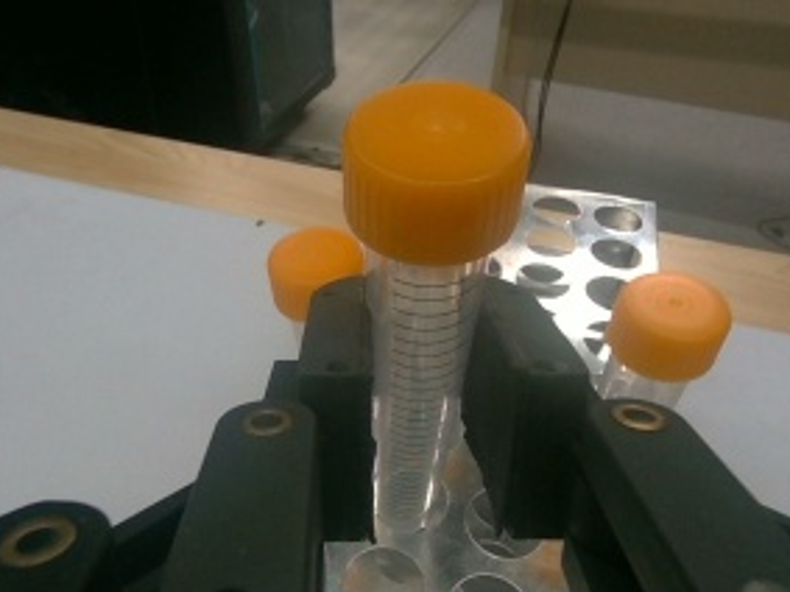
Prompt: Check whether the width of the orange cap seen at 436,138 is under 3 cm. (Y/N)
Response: Y

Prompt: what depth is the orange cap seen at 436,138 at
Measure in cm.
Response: Approx. 5.8 cm

